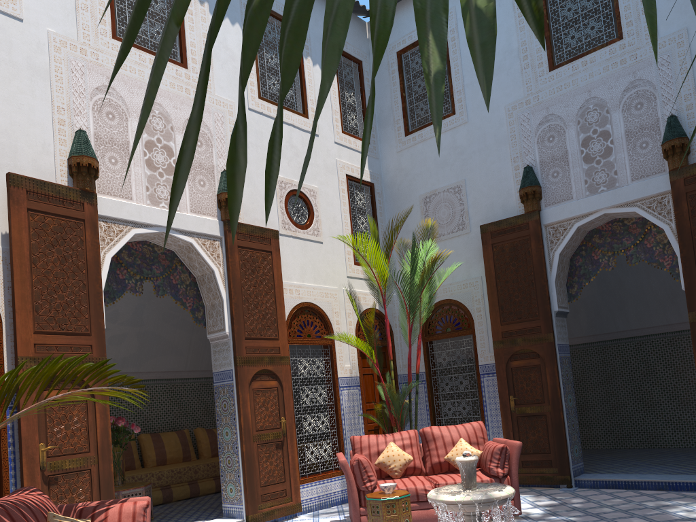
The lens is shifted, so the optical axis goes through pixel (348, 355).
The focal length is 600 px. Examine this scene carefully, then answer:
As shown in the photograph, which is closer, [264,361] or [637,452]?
[264,361]

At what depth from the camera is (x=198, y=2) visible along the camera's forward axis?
503 cm

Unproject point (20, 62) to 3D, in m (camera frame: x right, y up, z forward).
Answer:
(-2.13, 1.90, 3.87)

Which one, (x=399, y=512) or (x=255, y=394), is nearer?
(x=399, y=512)

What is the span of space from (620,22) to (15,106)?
187 inches

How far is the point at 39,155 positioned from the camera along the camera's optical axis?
3890mm

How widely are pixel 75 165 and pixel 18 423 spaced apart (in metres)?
1.73

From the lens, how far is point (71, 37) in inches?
164

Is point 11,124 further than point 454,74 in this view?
No

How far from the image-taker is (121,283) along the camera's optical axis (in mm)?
4513

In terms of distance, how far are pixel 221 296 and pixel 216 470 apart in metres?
2.45

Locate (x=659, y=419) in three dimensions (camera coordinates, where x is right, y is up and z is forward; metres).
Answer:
(3.62, -0.74, 6.91)

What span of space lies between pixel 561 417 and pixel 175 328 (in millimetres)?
4468

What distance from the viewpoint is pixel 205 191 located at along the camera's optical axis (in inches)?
191

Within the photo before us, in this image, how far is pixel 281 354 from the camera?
5162 millimetres

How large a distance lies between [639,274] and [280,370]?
4599 millimetres

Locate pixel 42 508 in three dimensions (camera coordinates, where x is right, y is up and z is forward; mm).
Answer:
(-1455, -729, 2836)

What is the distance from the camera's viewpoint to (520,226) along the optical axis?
217 inches

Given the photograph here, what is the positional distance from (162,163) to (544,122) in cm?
340

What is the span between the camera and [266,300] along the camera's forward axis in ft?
16.8

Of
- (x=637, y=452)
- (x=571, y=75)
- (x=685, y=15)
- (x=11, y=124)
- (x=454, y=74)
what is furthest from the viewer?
(x=637, y=452)

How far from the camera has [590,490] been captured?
511 centimetres

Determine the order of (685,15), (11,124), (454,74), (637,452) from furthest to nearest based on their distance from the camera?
(637,452) → (454,74) → (685,15) → (11,124)
